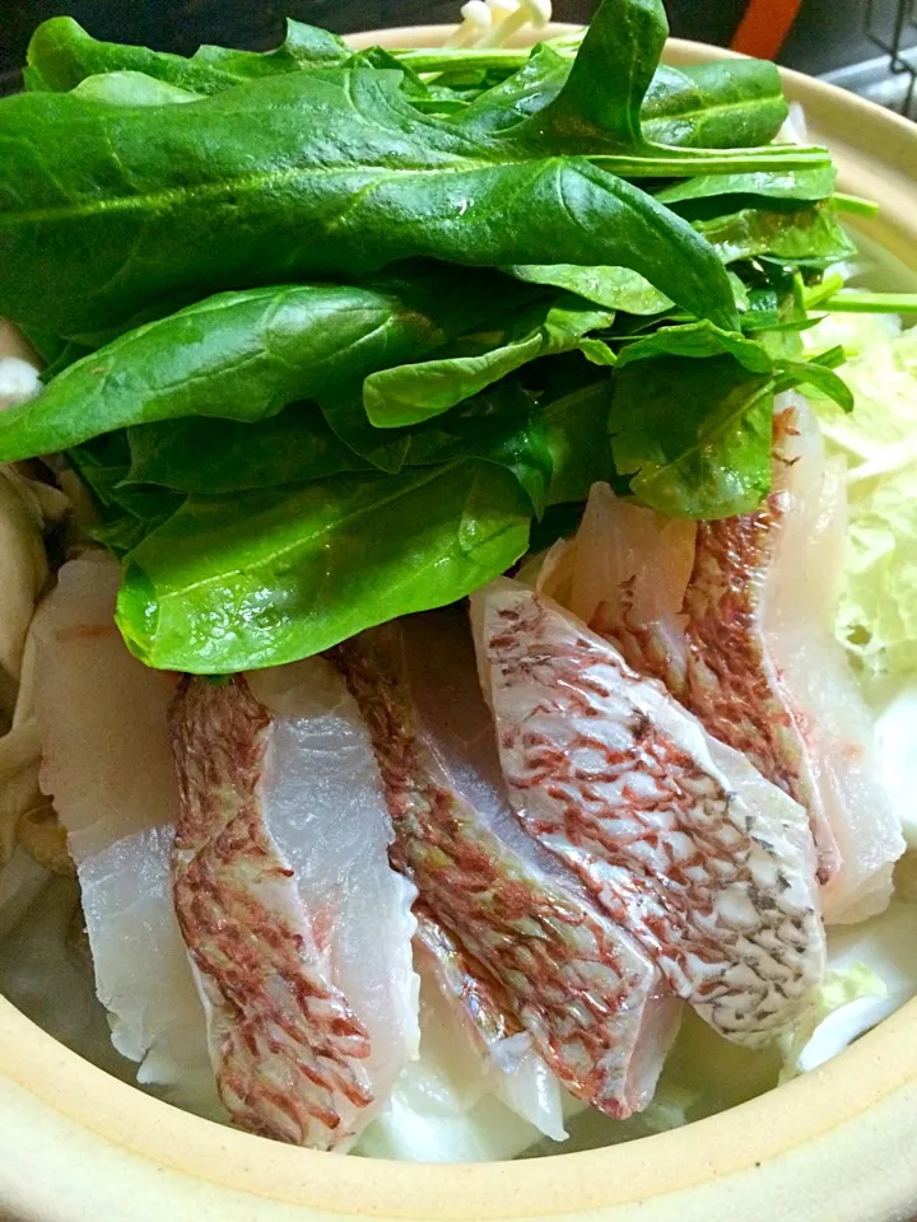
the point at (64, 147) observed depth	24.6 cm.
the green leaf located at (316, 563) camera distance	25.5 cm.
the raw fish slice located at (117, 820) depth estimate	27.7 cm.
